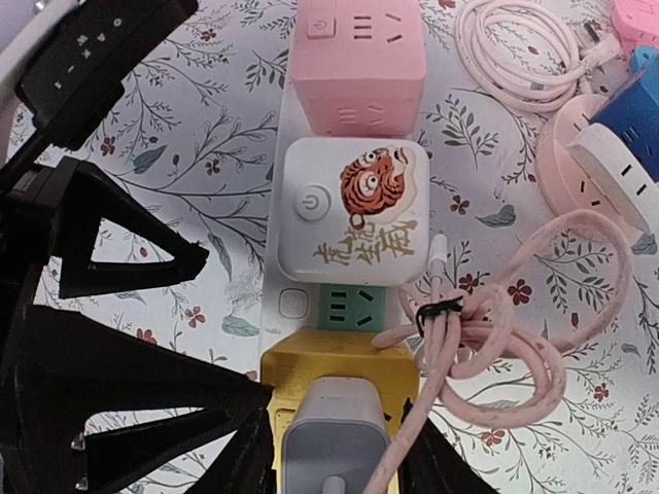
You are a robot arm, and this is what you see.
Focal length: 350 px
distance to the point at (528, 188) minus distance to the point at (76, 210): 3.2 inches.
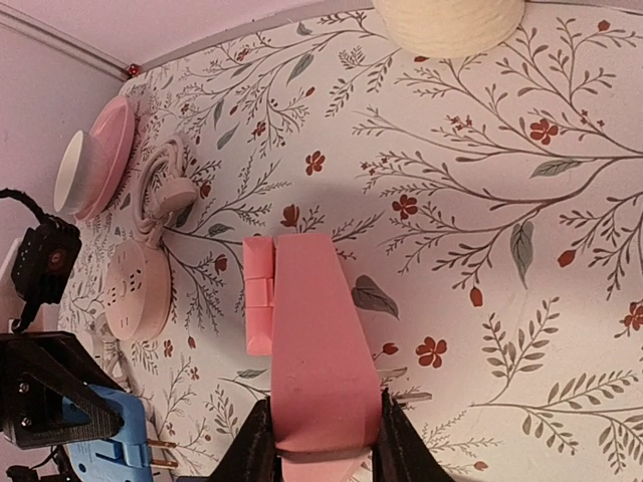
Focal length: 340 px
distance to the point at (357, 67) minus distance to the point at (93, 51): -9.7 inches.
